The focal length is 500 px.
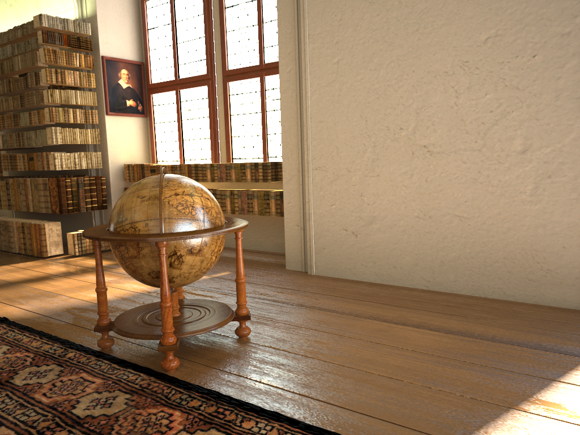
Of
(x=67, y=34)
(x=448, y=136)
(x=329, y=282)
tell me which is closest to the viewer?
(x=448, y=136)

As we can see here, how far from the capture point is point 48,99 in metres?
7.95

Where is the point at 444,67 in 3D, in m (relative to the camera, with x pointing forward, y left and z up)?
(5.10, -1.57, 1.62)

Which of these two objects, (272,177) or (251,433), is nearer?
(251,433)

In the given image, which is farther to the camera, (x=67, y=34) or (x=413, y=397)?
(x=67, y=34)

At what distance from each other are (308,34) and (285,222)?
2.35 metres

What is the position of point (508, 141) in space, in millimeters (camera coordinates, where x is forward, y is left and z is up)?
(4834, -2102, 830)

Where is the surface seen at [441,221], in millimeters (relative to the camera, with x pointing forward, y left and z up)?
(5328, -1608, 61)

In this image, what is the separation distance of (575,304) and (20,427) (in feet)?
15.0

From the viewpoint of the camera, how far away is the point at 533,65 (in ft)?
15.2

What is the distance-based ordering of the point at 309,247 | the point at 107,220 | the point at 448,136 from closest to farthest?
1. the point at 448,136
2. the point at 309,247
3. the point at 107,220

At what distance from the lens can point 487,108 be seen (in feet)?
16.1

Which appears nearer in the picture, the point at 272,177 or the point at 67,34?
the point at 272,177

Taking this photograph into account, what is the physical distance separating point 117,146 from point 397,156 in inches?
217

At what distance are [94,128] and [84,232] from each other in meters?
5.45

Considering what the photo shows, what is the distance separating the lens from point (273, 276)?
21.0ft

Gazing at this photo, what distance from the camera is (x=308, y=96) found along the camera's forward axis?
20.0ft

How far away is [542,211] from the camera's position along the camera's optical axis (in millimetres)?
4736

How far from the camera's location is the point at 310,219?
631 cm

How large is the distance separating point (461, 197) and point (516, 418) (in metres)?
2.78

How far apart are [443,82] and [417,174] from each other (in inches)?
38.2

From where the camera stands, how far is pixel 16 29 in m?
8.43

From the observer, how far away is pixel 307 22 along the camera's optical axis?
598cm
